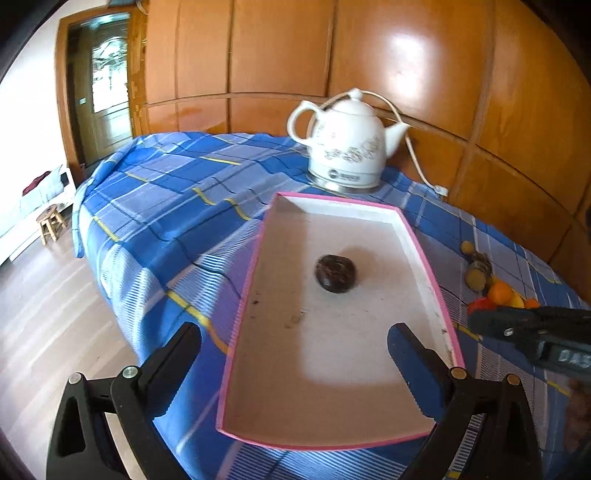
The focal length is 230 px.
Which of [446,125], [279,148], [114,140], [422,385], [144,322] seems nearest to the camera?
[422,385]

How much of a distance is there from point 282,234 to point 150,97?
4.262 feet

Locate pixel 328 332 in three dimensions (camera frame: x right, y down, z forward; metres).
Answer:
(0.031, 0.067, 0.191)

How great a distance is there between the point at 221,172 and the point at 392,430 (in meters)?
0.467

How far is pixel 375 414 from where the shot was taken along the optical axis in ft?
0.445

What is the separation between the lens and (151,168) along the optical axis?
48.9 cm

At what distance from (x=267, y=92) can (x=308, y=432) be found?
77.7 cm

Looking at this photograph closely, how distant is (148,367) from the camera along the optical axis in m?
0.065

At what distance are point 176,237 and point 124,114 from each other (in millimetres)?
3293

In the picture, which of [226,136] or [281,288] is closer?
[281,288]

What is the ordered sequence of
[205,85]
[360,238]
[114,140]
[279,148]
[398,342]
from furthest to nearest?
1. [114,140]
2. [205,85]
3. [279,148]
4. [360,238]
5. [398,342]

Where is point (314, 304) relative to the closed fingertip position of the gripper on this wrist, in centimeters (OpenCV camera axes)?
(2.0, 1.0, 8.3)

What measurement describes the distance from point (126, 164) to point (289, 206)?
1.971 ft

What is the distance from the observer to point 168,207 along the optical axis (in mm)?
312

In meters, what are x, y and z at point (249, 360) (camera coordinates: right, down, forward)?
(-0.036, 0.083, 0.167)

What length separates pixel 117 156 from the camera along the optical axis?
0.503 m

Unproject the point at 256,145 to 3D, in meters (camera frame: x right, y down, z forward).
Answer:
(-0.109, -0.331, 0.606)

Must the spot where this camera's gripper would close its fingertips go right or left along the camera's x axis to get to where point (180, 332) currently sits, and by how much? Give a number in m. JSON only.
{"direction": "left", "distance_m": 0.050}

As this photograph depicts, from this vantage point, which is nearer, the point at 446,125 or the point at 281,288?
the point at 281,288

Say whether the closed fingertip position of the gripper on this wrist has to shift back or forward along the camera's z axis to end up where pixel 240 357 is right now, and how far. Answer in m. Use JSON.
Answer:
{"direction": "forward", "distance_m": 0.030}

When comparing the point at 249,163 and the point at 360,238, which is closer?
the point at 360,238

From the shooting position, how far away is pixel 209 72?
1.957 ft

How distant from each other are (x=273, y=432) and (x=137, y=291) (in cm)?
19.5

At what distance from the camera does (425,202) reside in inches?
16.18

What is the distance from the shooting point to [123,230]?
28.5cm

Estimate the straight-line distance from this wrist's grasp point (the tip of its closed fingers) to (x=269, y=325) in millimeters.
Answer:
70

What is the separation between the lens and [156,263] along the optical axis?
0.215 m
